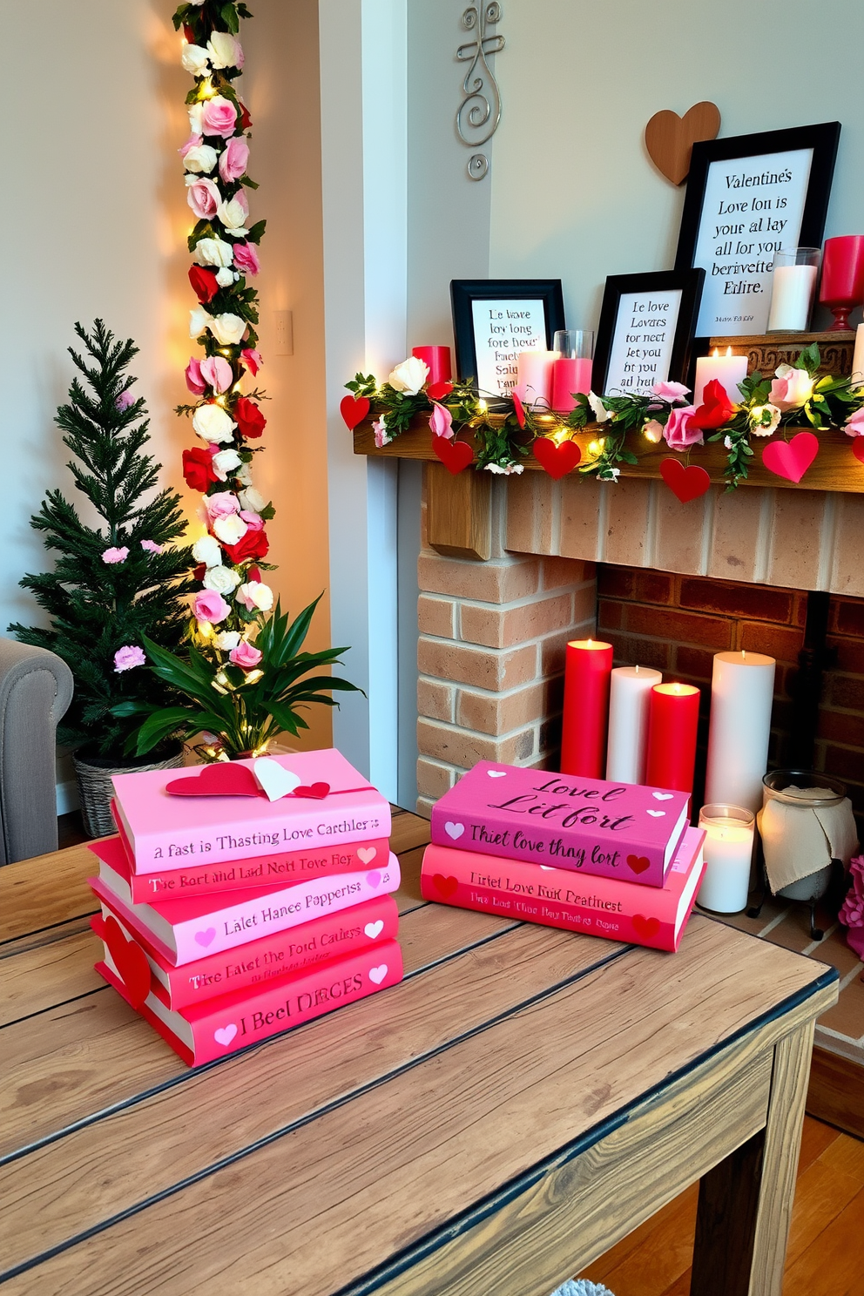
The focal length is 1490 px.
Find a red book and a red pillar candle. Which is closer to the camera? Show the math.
Red book: at (262, 1003), depth ≈ 125.3 cm
Red pillar candle: at (585, 708), depth ≈ 215.1 cm
Comparison: 125.3 < 215.1
Answer: red book
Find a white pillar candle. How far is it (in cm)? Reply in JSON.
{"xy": [739, 727], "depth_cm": 200.7}
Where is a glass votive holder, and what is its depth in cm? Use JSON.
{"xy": [725, 858], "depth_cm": 194.4}
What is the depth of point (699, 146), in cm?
183.5
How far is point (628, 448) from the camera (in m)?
1.83
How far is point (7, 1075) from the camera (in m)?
1.22
